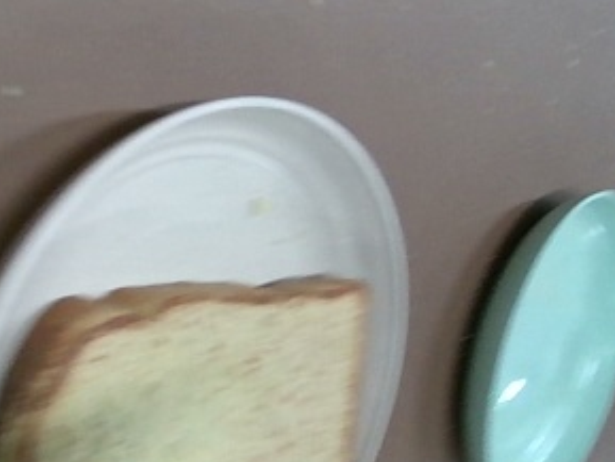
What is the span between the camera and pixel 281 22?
0.290 metres

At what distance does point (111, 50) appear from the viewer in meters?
0.235

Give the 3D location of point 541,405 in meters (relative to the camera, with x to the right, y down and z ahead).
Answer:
(0.149, 0.113, 0.547)

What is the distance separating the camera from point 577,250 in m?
0.528

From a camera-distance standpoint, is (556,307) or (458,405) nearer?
(458,405)

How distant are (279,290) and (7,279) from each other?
101 millimetres

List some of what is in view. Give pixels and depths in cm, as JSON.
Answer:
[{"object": "plate", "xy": [181, 182], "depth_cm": 25.8}]

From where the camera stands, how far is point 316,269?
12.77 inches

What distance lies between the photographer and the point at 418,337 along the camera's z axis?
414mm

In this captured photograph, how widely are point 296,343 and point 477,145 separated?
18.4 cm

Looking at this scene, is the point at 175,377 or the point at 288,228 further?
the point at 288,228

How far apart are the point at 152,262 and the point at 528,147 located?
0.902 feet

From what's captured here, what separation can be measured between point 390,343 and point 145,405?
13.8cm

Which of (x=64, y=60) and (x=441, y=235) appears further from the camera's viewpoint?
(x=441, y=235)

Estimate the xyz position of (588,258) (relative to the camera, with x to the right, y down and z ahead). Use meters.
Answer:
(0.176, 0.018, 0.543)

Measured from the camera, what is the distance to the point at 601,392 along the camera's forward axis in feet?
1.929

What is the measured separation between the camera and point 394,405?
16.15 inches

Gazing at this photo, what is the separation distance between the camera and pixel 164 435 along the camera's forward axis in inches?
9.74
